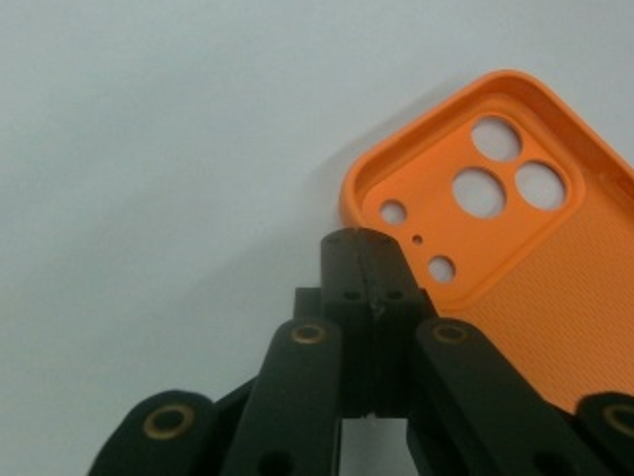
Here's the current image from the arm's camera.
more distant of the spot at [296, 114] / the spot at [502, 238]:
The spot at [296, 114]
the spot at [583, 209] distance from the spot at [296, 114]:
0.093 m
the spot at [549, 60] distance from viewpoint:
0.155 m
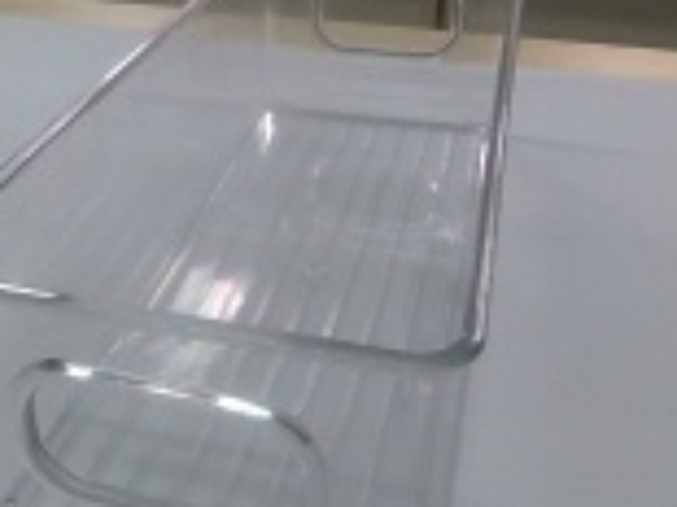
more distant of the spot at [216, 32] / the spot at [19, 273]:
The spot at [216, 32]
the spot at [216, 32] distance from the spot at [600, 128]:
0.163 m
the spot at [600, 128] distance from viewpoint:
0.393 m
